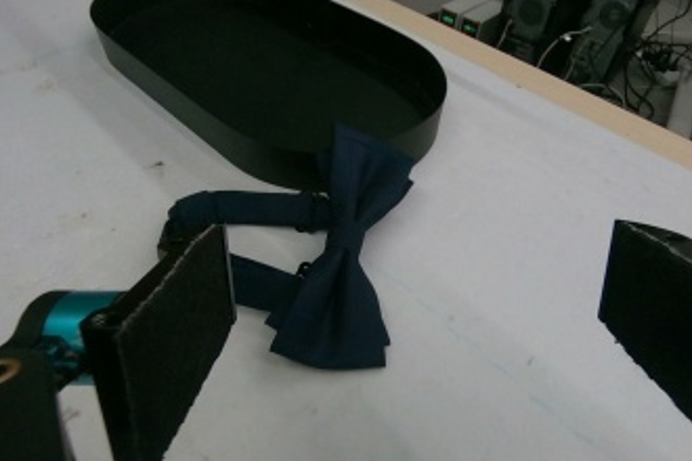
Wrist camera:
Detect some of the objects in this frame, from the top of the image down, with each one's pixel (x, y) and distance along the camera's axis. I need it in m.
1. power supply box: [483, 22]; 1.554 m
2. navy blue bow tie: [326, 315]; 0.194 m

